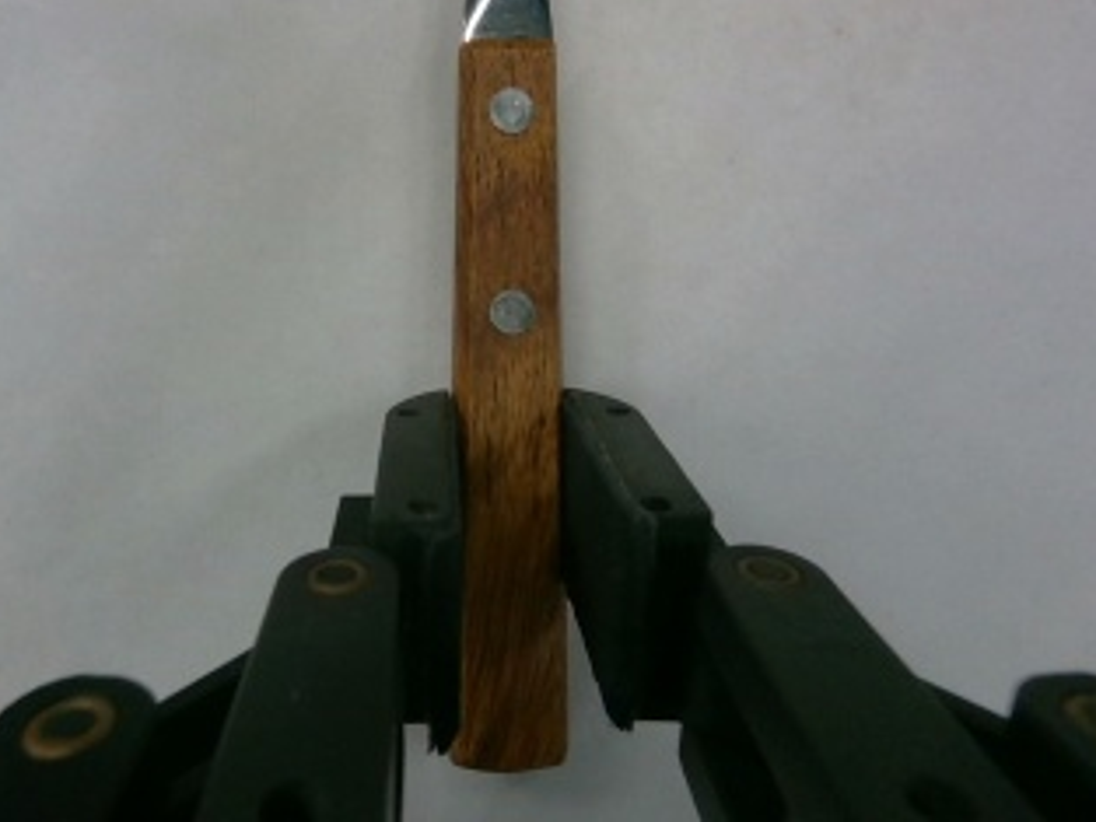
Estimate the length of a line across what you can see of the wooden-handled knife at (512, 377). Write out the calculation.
True size ≈ 1.2 cm
Opposite edges: (453, 377), (558, 377)
Size in pixels = 558 − 453 = 105 px
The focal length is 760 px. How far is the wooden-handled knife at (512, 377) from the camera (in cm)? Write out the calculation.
Depth = focal length × true size ÷ size in pixels = 760 × 1.2 ÷ 105 = 8.7 cm
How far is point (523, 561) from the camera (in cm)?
8.7
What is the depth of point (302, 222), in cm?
11.4
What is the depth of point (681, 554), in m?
0.070
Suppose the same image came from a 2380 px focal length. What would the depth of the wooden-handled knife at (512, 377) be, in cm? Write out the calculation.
Depth = focal length × true size ÷ size in pixels = 2380 × 1.2 ÷ 105 = 27.2 cm
